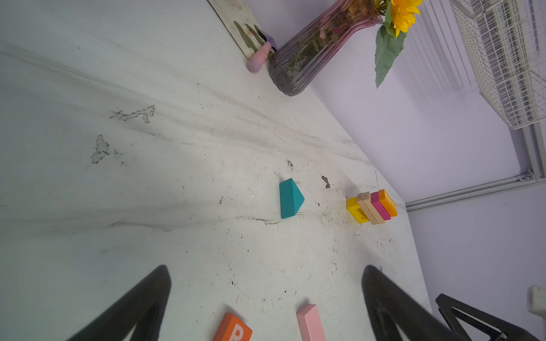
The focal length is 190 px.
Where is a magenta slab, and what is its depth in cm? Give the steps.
Pixel: (376, 203)
Opposite edges: (372, 193), (386, 220)
Span in the image = √((386 − 372)² + (220 − 193)²) = 30 px
Physical span ≈ 6.7 cm
Distance from the camera = focal length × physical span / span in the image = 190 × 6.7 / 30 = 42.4 cm
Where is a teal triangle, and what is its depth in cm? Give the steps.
Pixel: (293, 199)
Opposite edges: (290, 178), (293, 215)
Span in the image = √((293 − 290)² + (215 − 178)²) = 37 px
Physical span ≈ 5.6 cm
Distance from the camera = focal length × physical span / span in the image = 190 × 5.6 / 37 = 28.8 cm
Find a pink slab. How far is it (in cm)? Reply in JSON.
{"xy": [310, 323], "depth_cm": 25.3}
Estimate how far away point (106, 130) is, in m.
0.190
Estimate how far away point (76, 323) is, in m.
0.136
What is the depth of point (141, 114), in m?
0.218
